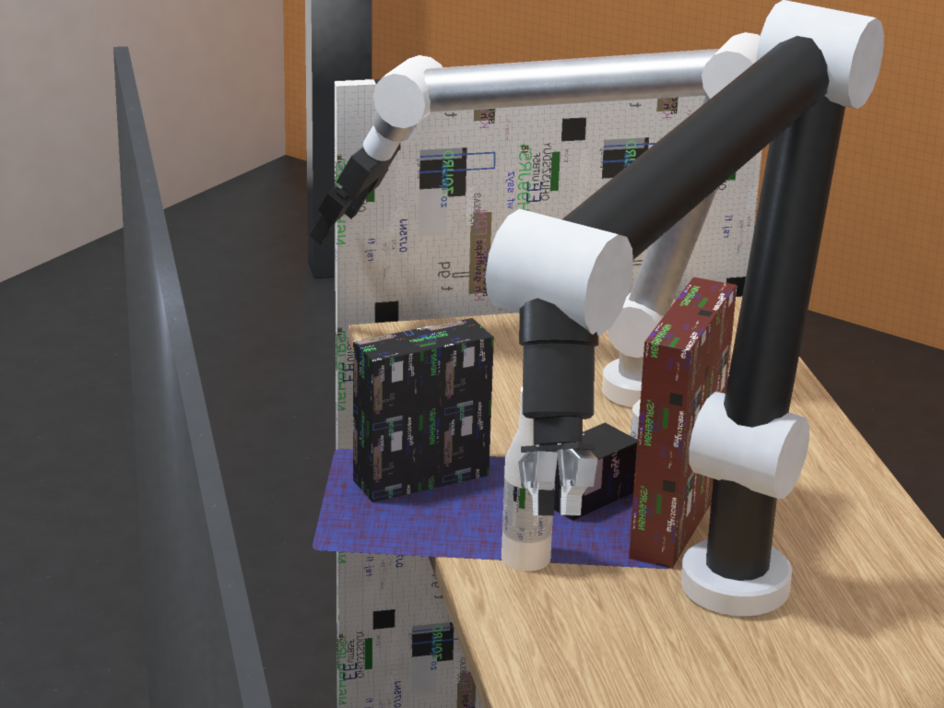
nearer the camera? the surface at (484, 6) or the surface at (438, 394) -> the surface at (438, 394)
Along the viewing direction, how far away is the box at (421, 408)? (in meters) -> 2.56 m
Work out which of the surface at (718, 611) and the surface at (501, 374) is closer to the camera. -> the surface at (718, 611)
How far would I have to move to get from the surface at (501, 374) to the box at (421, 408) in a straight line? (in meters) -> 0.37 m
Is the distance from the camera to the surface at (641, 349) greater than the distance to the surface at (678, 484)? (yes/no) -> yes
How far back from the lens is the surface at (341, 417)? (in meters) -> 3.16 m
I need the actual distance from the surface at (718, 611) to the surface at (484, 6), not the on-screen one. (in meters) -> 3.22 m
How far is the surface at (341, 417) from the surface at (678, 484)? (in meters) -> 0.87 m
